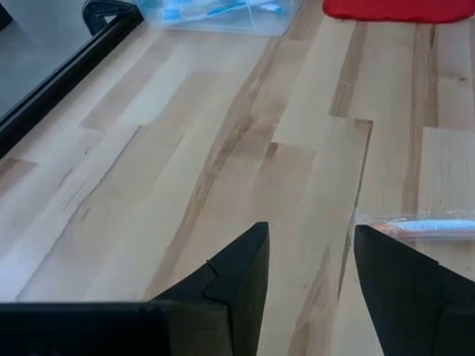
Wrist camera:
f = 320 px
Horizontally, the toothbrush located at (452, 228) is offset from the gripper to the right.
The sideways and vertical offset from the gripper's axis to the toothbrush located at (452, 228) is 4 inches right and 2 inches down.
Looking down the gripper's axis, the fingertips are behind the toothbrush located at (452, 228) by 4 inches.
